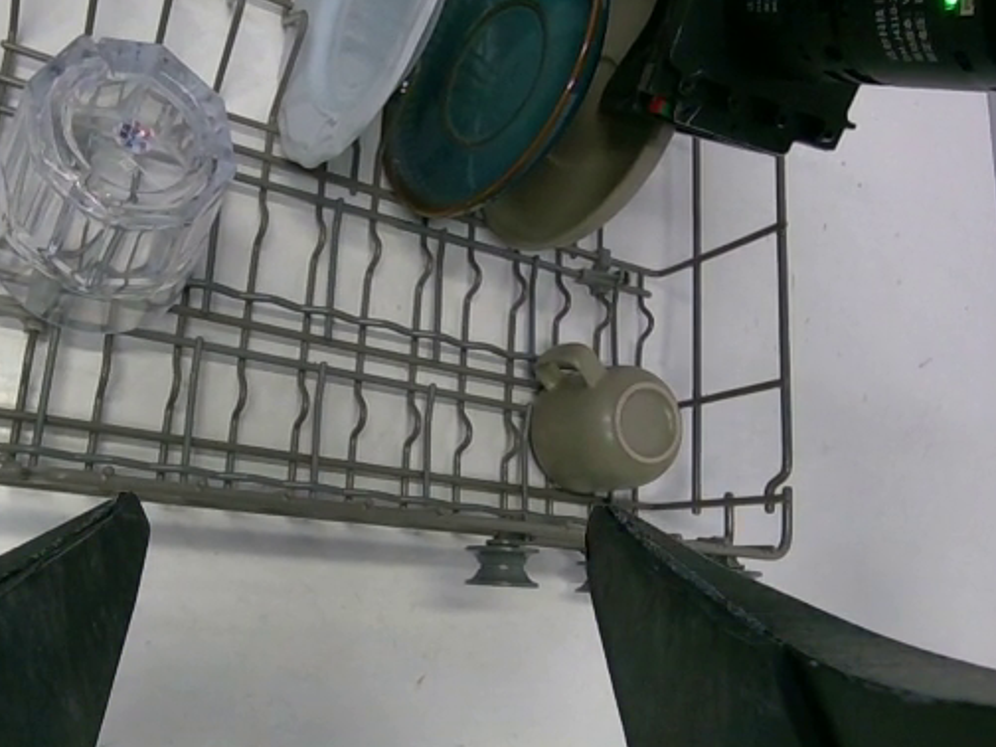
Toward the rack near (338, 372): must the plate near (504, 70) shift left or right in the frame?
left
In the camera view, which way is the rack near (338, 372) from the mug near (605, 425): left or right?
left
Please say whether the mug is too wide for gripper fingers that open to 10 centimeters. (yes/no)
no
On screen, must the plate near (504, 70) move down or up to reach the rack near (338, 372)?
down
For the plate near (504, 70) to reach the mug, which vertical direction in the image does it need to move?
down
